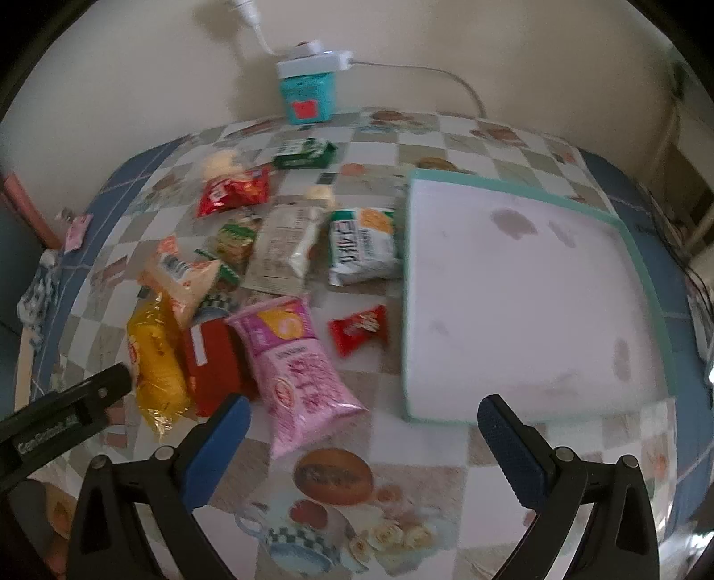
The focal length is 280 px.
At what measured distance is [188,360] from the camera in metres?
0.168

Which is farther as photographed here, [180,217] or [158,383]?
[180,217]

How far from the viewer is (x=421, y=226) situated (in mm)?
241

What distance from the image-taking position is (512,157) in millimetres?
309

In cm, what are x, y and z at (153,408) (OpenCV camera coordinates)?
(-15.0, 6.7, 14.7)

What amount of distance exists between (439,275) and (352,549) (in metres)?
0.215

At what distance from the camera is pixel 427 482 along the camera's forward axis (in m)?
0.150

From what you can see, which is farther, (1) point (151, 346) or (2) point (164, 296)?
(2) point (164, 296)

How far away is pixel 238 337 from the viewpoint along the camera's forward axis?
177 mm

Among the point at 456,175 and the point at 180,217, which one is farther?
the point at 180,217

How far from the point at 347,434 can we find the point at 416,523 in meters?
0.077

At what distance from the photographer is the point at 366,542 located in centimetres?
13.1

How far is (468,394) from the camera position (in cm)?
17.3

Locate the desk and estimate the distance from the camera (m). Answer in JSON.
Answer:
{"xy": [424, 451], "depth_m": 0.160}

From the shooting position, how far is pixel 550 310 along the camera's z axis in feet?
0.648

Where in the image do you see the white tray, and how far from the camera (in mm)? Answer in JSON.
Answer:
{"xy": [512, 304], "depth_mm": 202}

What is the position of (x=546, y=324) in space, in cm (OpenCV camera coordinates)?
(15.5, 0.8, 19.2)

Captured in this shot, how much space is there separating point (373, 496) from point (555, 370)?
0.541 ft

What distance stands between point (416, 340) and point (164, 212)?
368mm
